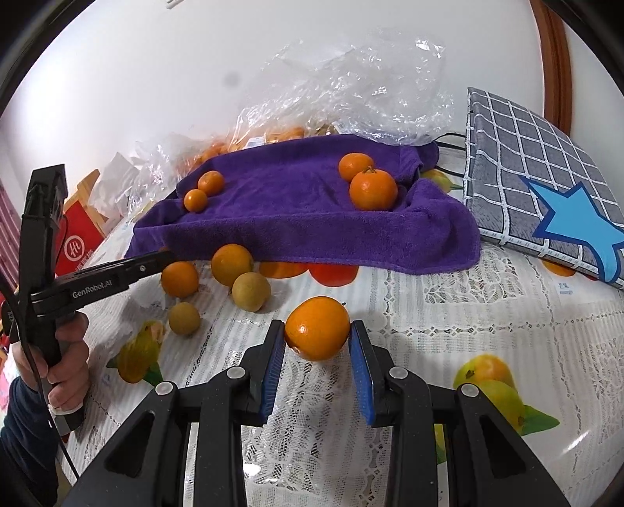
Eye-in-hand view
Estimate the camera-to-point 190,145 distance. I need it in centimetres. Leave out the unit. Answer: 44.5
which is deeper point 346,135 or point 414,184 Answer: point 346,135
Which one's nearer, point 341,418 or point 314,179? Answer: point 341,418
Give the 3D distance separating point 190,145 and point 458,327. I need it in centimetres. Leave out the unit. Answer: 55.6
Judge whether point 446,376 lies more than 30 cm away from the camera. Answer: No.
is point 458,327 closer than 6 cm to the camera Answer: No.
